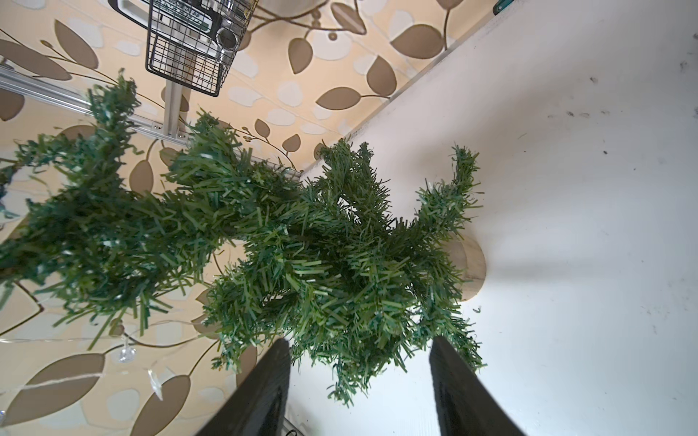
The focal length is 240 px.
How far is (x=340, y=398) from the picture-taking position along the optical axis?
0.619ft

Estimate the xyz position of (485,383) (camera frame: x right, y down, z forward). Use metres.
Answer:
(0.163, 0.197, 0.304)

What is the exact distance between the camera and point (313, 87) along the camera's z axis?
58.1 cm

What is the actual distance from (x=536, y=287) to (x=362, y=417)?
377 millimetres

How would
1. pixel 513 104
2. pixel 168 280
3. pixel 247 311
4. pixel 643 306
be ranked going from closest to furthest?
1. pixel 168 280
2. pixel 247 311
3. pixel 643 306
4. pixel 513 104

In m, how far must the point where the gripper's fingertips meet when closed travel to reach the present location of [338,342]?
0.087

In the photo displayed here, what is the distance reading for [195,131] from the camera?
0.490ft

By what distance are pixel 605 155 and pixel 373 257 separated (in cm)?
27.9

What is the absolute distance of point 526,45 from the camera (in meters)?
0.349

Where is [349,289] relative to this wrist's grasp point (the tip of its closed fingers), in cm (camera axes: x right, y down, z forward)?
(-0.4, -0.1, 7.8)

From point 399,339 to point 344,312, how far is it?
0.045m

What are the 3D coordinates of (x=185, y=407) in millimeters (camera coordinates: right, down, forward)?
(-463, 493, 665)

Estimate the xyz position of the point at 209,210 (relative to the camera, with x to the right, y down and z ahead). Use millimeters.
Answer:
(-92, -2, 156)

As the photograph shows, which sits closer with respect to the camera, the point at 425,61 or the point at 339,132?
the point at 425,61

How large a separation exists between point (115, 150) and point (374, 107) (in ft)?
1.892

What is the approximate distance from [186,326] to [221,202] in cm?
73.2

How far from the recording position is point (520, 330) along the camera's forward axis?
0.287 m

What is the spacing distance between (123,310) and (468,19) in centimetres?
58.6

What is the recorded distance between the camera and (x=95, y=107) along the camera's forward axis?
0.443 ft

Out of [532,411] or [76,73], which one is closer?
[532,411]

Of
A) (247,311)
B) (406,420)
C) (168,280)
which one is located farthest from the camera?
(406,420)

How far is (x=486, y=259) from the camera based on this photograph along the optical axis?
33.3 centimetres

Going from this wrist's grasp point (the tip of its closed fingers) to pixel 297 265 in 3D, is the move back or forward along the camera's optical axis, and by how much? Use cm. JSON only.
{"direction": "forward", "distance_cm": 7.2}

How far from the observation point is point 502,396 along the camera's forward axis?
28.8 cm

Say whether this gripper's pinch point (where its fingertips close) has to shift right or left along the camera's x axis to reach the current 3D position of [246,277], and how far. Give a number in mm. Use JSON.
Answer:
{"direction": "left", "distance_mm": 79}

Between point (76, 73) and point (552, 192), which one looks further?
point (76, 73)

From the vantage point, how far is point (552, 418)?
0.250 meters
